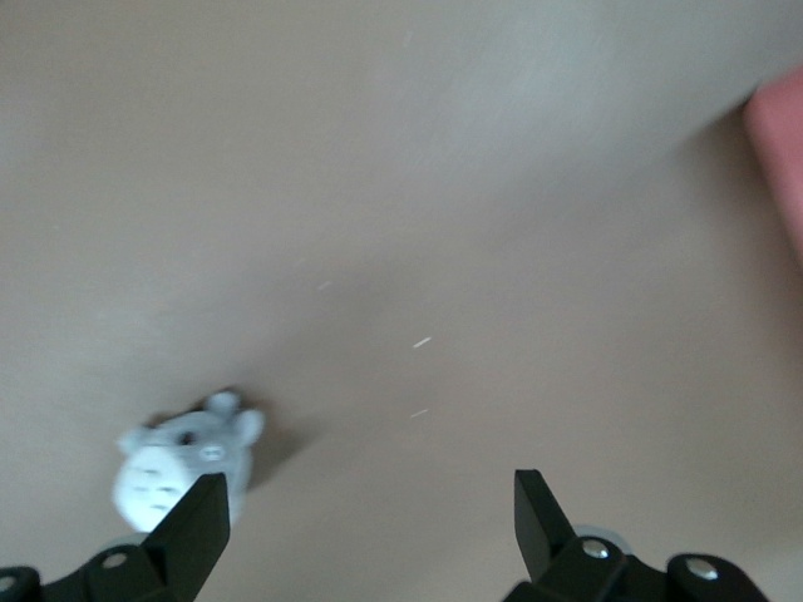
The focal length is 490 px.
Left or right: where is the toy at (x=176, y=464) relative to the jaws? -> left
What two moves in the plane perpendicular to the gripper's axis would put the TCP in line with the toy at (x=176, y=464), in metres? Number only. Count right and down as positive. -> [-0.149, 0.075]
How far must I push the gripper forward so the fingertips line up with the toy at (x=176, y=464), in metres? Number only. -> 0.172
